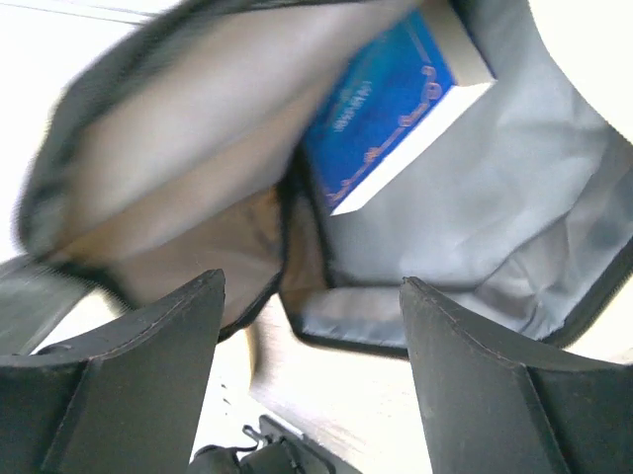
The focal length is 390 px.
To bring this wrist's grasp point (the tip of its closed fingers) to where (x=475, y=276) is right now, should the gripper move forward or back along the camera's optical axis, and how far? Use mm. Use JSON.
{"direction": "forward", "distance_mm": 72}

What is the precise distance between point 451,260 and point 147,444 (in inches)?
7.60

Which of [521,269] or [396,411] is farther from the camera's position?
[396,411]

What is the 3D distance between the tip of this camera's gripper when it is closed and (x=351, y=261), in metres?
0.17

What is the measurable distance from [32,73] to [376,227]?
0.70 metres

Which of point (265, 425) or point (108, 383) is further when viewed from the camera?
point (265, 425)

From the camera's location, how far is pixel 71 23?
2.238ft

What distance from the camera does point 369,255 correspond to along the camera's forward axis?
0.30 meters

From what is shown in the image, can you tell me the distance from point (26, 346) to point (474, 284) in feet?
0.72

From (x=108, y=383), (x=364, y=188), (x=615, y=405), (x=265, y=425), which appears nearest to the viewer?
(x=615, y=405)

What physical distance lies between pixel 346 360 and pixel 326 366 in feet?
0.14

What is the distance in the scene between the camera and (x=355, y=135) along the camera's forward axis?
252mm

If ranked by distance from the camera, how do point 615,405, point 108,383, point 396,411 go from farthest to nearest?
point 396,411
point 108,383
point 615,405

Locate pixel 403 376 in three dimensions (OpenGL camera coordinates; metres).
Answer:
(0.068, -0.112, -0.309)

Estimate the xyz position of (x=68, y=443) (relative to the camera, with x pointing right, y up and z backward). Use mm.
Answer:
(-40, -33, -62)

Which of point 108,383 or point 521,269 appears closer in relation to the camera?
point 108,383

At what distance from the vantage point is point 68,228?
0.16 m

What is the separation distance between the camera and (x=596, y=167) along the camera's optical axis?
16.7 centimetres

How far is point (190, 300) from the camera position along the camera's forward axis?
0.11 metres

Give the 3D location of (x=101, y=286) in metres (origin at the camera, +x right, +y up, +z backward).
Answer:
(-0.100, -0.023, -0.177)

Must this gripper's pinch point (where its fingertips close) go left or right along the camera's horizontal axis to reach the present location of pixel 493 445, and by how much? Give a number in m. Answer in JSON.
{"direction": "right", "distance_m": 0.036}

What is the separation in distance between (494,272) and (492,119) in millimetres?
82

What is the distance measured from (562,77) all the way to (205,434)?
2.652 feet

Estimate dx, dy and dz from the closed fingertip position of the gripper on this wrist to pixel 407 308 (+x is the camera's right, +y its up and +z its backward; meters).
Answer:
(0.035, -0.008, 0.012)

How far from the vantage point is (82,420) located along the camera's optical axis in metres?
0.06

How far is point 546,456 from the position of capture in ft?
0.20

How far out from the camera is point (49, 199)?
14.5cm
